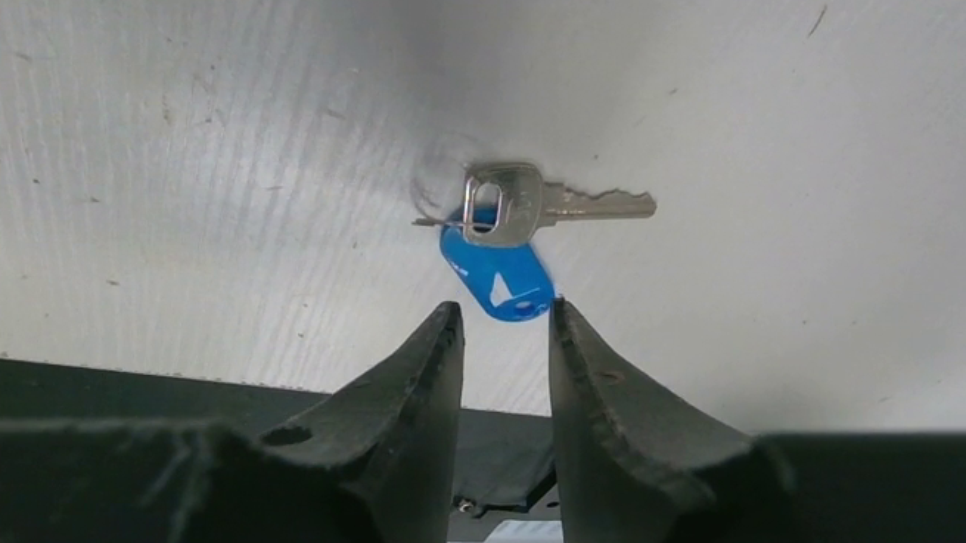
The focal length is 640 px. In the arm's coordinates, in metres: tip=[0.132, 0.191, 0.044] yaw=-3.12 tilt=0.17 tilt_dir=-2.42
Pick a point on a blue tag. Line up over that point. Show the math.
Blue tag: at (506, 279)
Where the gripper would land: (492, 235)
Error right in the image ≈ 0.004 m
Error up in the image ≈ -0.016 m
Image right, in the arm's axes = (cos(yaw), sin(yaw)) = (cos(-3.12), sin(-3.12)) = (-1.000, -0.022)
Image up, in the arm's axes = (-sin(yaw), cos(yaw)) = (0.022, -1.000)
Move = error right · image right + error up · image up = 0.004 · (-1.000, -0.022) + (-0.016) · (0.022, -1.000) = (-0.004, 0.016) m
New position = tip + move = (0.132, 0.191) + (-0.004, 0.016) = (0.128, 0.207) m
Length of the move = √((-0.004)² + 0.016²) = 0.016 m
Already lined up (within 0.02 m)? 0.016 < 0.02, so yes
